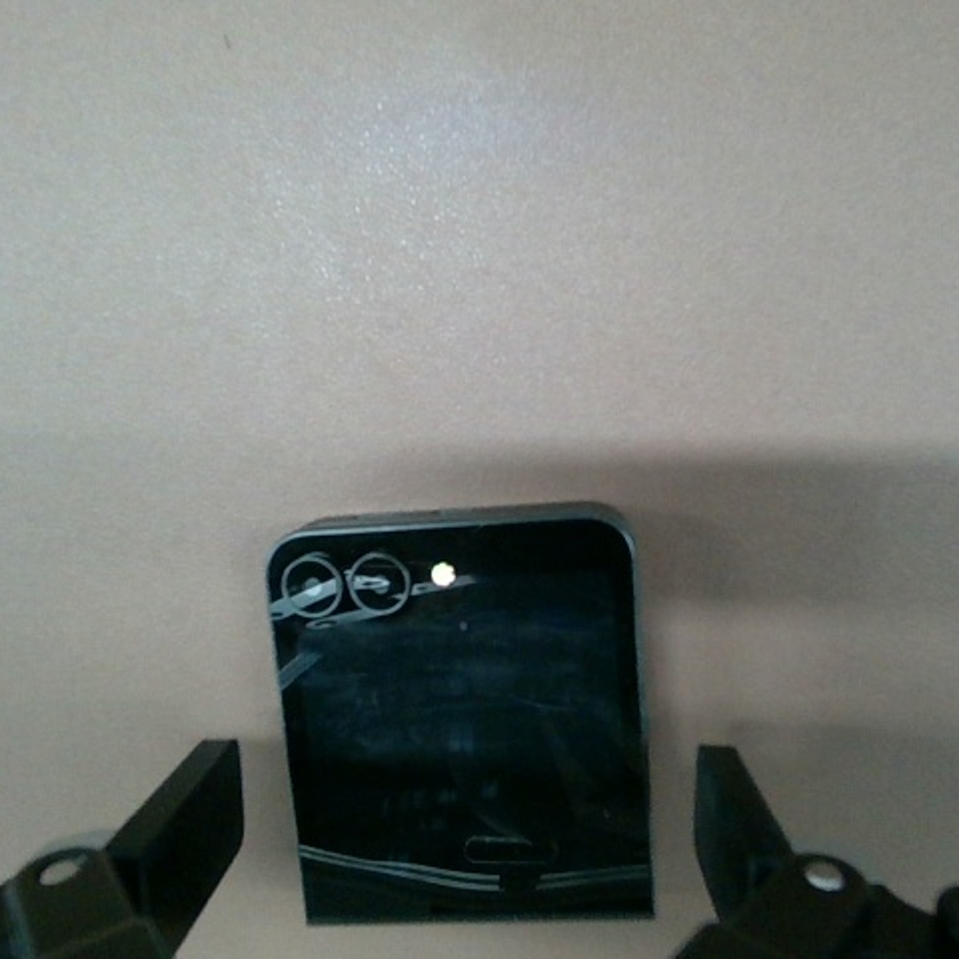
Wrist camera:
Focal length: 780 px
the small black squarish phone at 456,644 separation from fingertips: 0.033 m
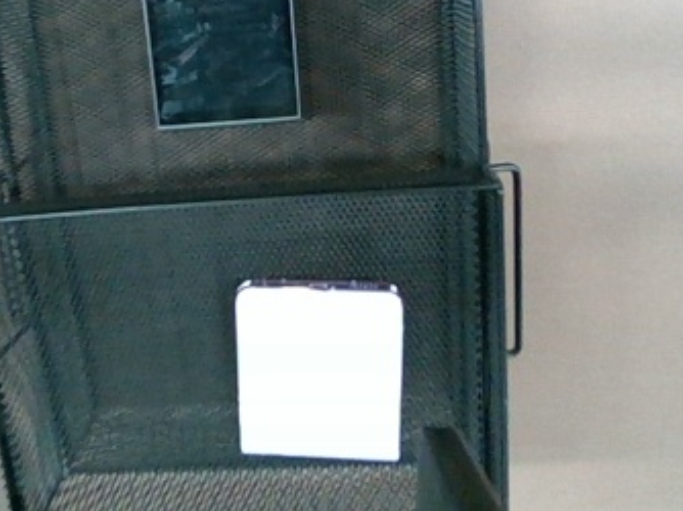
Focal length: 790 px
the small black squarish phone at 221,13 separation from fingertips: 0.252 m
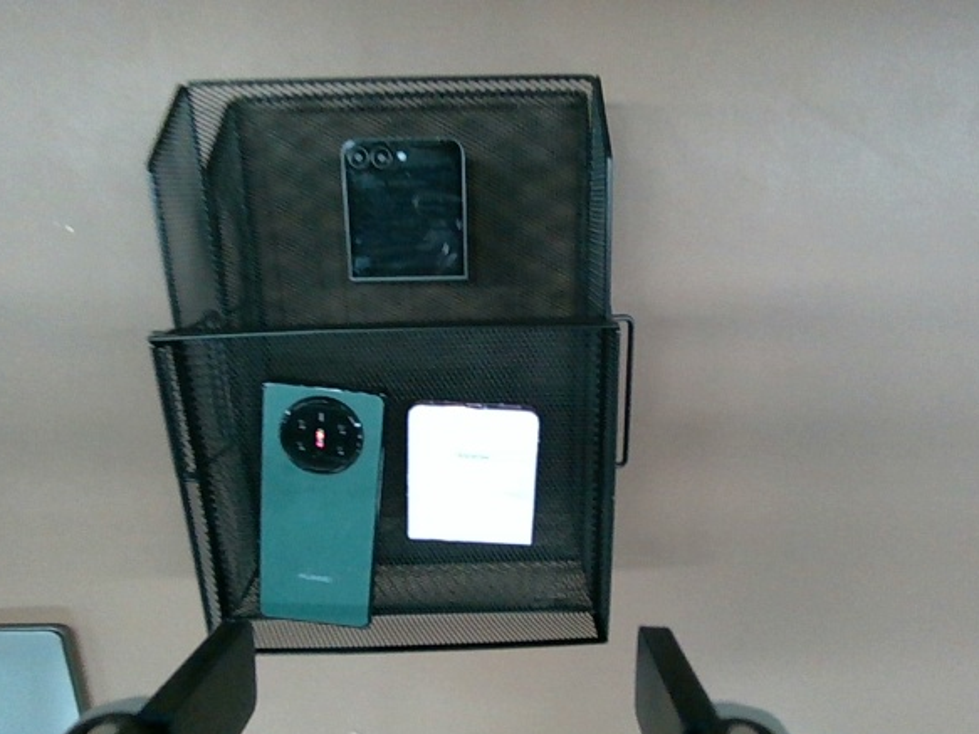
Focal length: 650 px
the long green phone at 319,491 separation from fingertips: 0.237 m
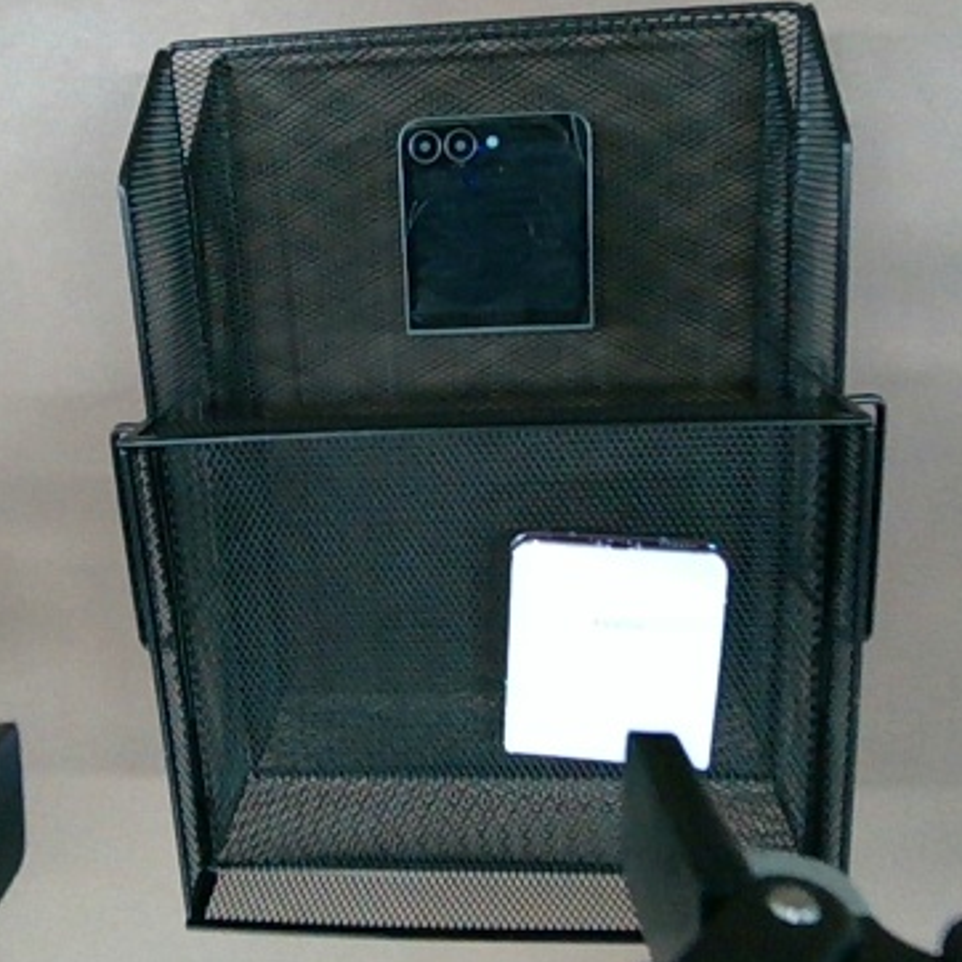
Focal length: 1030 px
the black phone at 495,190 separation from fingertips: 0.263 m
